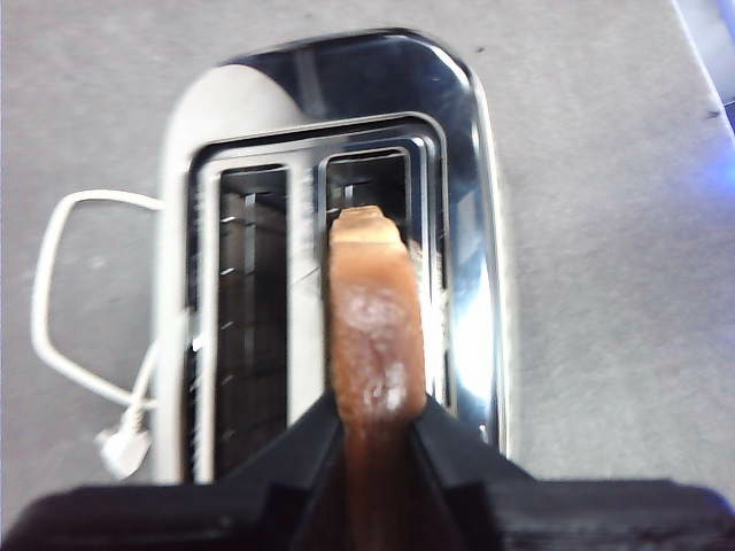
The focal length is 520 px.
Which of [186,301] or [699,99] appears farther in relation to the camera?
[699,99]

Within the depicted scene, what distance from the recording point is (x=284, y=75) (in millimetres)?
230

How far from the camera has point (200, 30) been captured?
46.0 centimetres

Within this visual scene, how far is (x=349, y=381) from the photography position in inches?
3.83

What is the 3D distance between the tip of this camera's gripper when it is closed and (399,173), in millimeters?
124

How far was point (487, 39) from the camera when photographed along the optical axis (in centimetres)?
38.4

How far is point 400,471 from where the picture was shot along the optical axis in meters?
0.10

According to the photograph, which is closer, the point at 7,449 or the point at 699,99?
the point at 699,99

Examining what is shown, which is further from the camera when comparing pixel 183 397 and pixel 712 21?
pixel 712 21

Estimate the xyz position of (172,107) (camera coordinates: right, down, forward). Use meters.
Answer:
(-0.180, -0.150, 0.465)

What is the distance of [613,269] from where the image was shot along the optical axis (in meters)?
0.35

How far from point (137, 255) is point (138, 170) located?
7.7cm

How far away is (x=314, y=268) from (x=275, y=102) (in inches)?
2.99

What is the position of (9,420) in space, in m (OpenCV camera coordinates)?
(-0.357, 0.141, 0.509)

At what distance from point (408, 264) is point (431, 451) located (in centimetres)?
3.9

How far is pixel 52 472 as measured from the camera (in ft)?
1.61

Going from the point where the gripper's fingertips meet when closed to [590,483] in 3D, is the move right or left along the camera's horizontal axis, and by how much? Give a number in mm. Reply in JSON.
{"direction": "right", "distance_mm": 22}

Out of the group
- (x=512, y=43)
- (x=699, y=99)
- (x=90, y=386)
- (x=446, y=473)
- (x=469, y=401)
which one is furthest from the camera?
(x=90, y=386)

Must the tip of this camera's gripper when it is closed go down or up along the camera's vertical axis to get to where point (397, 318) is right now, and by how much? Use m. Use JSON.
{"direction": "up", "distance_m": 0.022}

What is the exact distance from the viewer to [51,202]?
504 millimetres

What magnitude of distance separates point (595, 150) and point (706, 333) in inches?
5.44

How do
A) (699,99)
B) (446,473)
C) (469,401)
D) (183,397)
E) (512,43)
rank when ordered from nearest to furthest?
(446,473) → (469,401) → (183,397) → (699,99) → (512,43)

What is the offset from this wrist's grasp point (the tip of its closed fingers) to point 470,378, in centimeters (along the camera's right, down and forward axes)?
(3.4, 0.8, 7.0)

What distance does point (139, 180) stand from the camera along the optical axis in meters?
0.47

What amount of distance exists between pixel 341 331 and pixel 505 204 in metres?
0.30

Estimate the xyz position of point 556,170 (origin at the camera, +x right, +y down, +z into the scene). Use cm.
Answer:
(12.5, -7.4, 36.4)

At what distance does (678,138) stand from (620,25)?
8.7 centimetres
